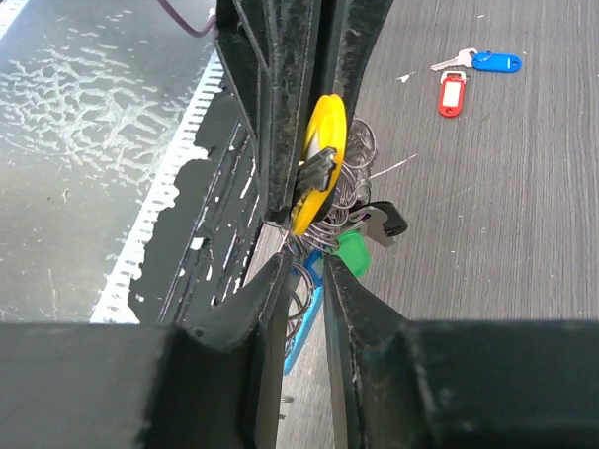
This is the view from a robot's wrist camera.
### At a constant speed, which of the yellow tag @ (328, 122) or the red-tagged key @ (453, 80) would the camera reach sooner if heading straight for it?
The yellow tag

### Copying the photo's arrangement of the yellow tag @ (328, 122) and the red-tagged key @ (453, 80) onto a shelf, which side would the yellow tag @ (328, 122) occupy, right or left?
Left

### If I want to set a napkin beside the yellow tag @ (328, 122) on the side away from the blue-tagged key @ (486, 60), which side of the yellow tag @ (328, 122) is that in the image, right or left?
Left

